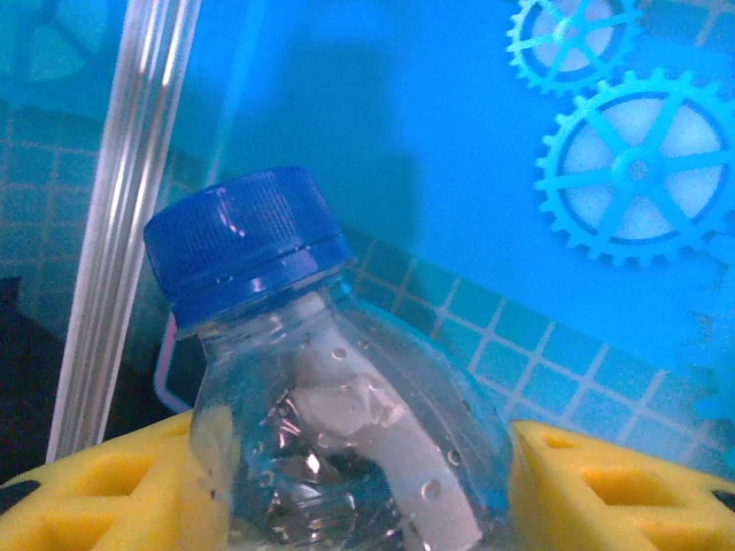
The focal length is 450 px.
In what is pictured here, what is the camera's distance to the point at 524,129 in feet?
1.024

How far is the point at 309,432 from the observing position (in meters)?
0.073

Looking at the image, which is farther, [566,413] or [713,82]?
[566,413]

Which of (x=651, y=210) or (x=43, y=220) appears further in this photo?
(x=43, y=220)

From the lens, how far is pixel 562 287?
316 mm

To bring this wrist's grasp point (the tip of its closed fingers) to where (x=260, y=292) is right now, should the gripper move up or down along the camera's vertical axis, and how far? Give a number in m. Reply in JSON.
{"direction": "up", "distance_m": 0.031}

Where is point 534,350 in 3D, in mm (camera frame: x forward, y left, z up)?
(328, -123, -56)

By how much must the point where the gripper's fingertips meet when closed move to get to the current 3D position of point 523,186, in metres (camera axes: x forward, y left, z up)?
(0.224, -0.110, 0.097)

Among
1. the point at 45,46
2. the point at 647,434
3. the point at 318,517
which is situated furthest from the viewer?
the point at 45,46

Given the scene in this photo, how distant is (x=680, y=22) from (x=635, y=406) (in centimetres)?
24.8

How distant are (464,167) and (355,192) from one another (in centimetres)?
9.0

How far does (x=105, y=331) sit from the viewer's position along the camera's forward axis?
1.570 feet

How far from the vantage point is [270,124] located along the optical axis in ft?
1.271

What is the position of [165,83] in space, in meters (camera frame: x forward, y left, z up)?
(0.408, 0.186, 0.177)

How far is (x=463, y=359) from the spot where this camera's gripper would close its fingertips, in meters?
0.269

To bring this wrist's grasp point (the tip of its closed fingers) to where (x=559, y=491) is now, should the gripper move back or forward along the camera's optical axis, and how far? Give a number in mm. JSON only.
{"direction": "back", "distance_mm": 23}

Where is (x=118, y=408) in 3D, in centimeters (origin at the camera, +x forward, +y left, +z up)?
(51.4, 28.8, -15.5)

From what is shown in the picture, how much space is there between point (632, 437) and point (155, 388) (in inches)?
17.83

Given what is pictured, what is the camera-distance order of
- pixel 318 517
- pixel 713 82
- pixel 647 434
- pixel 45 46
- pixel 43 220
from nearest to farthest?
1. pixel 318 517
2. pixel 713 82
3. pixel 647 434
4. pixel 45 46
5. pixel 43 220

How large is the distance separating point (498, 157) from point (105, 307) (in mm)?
417

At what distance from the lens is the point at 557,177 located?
30.8cm

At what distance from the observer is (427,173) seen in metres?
0.342

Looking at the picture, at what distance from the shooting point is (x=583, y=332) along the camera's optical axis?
31.4 centimetres

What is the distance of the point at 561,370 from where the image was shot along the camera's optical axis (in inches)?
12.71

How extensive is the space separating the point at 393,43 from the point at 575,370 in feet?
0.912

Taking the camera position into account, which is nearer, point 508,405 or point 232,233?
point 232,233

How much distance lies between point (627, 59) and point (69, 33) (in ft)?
1.346
